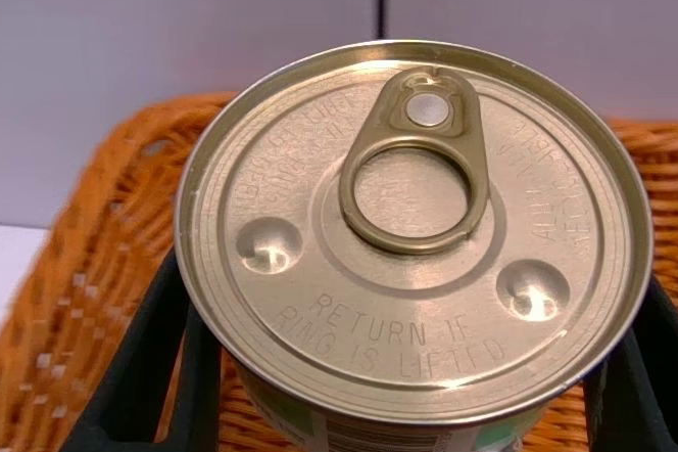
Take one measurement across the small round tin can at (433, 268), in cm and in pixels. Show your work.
Actual size ≈ 6.7 cm
Endpoints: (246, 91), (563, 391)
Size in pixels = √((563 - 246)² + (391 - 91)²) = 436 px
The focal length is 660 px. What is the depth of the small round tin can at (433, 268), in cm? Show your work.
Distance = focal length × actual size / size in pixels = 660 × 6.7 / 436 = 10.1 cm
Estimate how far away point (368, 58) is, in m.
0.114
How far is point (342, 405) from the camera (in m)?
0.083
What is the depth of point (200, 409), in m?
0.089
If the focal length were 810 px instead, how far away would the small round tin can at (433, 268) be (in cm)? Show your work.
Distance = focal length × actual size / size in pixels = 810 × 6.7 / 436 = 12.4 cm
